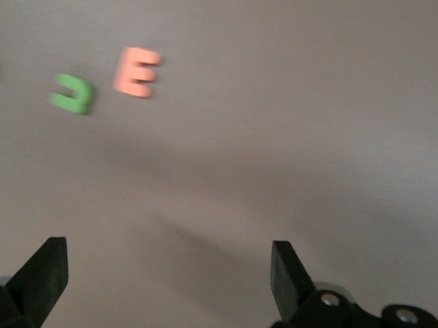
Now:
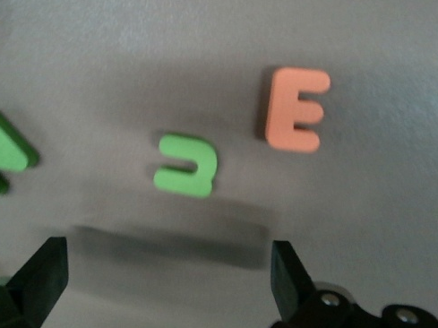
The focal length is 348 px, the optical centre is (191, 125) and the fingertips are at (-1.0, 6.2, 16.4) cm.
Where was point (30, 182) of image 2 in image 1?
out of view
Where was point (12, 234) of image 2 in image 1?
out of view
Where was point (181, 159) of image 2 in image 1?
[68, 89]
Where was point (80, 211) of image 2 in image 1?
[9, 109]
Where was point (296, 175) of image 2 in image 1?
[131, 108]
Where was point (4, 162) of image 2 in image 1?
out of view
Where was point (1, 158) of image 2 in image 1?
out of view
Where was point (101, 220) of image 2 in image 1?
[20, 117]
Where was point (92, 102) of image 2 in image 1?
[29, 49]
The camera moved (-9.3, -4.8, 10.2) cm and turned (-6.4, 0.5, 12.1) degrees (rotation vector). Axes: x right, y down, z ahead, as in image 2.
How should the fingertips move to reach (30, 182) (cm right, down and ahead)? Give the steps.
Same point in image 1: out of view, so can't triangulate
Depth by eye ≈ 15.5 cm
Right of the camera = (x - centre x) * depth / focal length = (30 - 191) * 15.5 / 348 = -7.2 cm
Down from the camera = (y - centre y) * depth / focal length = (182 - 125) * 15.5 / 348 = 2.5 cm
From the fingertips = (right, down, depth) - fingertips = (-7.2, 2.5, 15.5) - (-1.0, 6.2, 16.4) = (-6.2, -3.7, -0.9) cm
Between the fingers? no
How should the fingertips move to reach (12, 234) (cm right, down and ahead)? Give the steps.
Same point in image 1: out of view, so can't triangulate
Depth by eye ≈ 16.0 cm
Right of the camera = (x - centre x) * depth / focal length = (12 - 191) * 16.0 / 348 = -8.2 cm
Down from the camera = (y - centre y) * depth / focal length = (234 - 125) * 16.0 / 348 = 5.0 cm
From the fingertips = (right, down, depth) - fingertips = (-8.2, 5.0, 16.0) - (-1.0, 6.2, 16.4) = (-7.2, -1.2, -0.4) cm
Between the fingers? no
